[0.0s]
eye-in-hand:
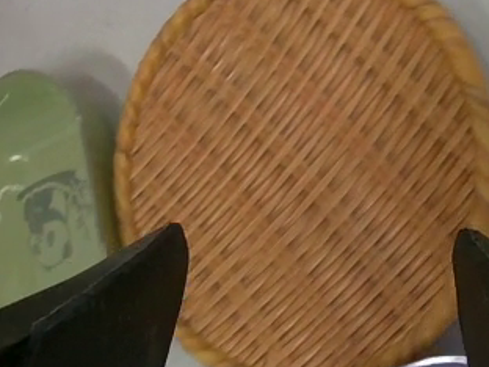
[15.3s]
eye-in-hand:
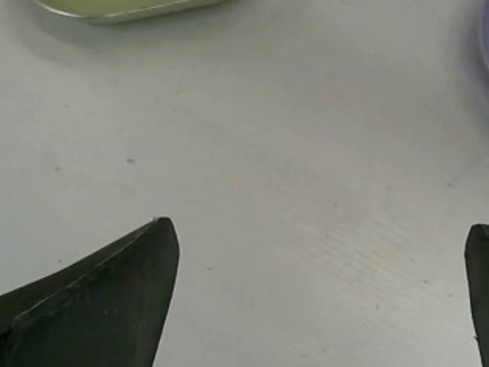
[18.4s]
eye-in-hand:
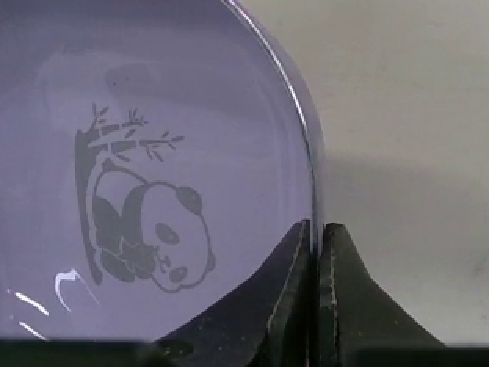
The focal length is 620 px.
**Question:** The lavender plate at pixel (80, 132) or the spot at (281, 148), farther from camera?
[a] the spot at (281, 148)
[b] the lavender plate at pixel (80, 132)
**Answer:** b

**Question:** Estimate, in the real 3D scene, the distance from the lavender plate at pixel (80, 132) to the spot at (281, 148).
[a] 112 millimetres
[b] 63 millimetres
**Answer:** b

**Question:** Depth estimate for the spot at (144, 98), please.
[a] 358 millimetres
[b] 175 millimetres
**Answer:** b

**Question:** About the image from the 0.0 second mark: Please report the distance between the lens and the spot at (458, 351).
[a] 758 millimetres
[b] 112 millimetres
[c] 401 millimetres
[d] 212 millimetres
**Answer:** d

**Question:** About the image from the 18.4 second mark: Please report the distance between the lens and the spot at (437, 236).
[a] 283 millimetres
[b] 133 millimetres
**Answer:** a

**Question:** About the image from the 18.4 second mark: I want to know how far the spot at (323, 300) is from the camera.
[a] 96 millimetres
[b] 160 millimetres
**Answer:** a

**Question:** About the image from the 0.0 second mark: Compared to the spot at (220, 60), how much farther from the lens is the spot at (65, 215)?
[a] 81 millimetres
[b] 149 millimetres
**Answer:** a

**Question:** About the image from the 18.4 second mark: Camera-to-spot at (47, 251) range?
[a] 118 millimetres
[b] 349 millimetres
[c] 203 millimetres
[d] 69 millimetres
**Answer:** c

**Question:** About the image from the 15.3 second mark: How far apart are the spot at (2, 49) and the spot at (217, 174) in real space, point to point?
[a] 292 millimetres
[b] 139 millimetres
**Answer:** b

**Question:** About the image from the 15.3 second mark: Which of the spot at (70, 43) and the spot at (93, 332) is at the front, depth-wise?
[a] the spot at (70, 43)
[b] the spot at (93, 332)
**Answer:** b

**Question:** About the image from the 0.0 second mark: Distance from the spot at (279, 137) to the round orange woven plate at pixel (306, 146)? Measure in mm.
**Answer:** 14 millimetres

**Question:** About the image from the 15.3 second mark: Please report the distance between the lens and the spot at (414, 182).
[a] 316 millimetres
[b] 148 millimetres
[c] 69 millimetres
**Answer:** a

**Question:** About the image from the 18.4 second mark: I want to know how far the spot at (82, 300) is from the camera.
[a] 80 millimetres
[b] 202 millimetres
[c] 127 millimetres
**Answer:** b

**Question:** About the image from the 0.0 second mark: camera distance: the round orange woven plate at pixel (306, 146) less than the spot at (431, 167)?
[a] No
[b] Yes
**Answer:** a

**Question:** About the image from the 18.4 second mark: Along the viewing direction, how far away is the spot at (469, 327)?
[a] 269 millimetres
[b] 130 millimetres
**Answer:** a

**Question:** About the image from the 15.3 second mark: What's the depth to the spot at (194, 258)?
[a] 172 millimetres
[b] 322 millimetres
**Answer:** b

